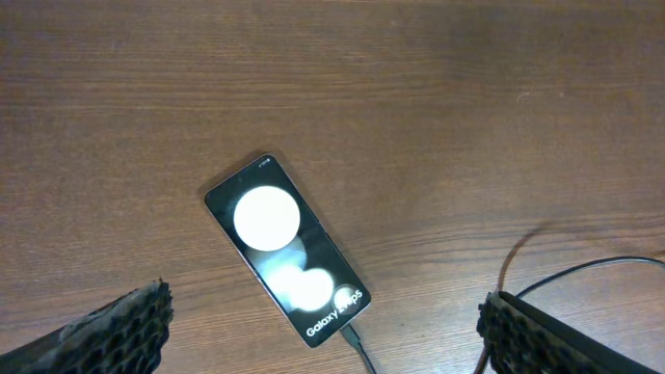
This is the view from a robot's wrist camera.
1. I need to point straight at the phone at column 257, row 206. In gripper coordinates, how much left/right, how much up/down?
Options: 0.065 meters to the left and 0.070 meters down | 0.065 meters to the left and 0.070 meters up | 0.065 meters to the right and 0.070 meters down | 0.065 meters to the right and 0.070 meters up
0.065 meters to the left and 0.070 meters down
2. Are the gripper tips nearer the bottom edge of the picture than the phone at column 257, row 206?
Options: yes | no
yes
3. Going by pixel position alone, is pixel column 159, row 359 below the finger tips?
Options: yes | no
yes
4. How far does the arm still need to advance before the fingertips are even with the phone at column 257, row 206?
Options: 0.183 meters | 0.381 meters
0.183 meters
